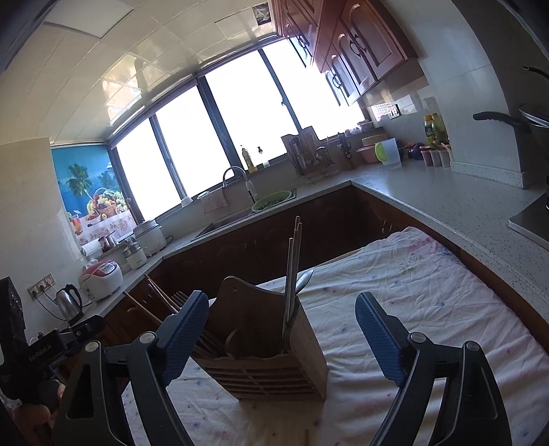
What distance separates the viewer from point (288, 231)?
1.330 m

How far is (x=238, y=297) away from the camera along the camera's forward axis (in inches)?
9.85

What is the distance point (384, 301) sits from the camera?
0.331 m

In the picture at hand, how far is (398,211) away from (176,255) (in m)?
1.421

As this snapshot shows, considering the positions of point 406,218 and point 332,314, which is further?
point 406,218

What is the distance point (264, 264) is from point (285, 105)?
1.418 m

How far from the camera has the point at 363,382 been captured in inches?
8.17

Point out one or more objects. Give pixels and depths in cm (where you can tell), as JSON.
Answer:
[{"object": "electric kettle", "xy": [70, 303]}, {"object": "tall chopsticks", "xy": [293, 271], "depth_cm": 19.5}, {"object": "utensil holder", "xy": [265, 352], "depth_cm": 23.1}]

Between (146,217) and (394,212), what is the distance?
2.459 meters

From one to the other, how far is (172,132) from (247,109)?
82.8 centimetres

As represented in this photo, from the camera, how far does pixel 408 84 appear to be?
0.900m

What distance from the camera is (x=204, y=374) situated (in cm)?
32.6

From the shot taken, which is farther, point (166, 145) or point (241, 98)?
point (166, 145)

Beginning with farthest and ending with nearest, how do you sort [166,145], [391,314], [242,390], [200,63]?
[166,145] > [200,63] > [391,314] > [242,390]

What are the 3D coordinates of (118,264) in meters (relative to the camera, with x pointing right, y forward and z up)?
(-1.369, 1.514, -0.341)

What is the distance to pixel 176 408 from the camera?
0.819ft

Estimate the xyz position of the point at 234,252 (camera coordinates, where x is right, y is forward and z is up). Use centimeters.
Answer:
(-26.5, 140.6, -19.1)

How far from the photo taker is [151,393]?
0.133ft
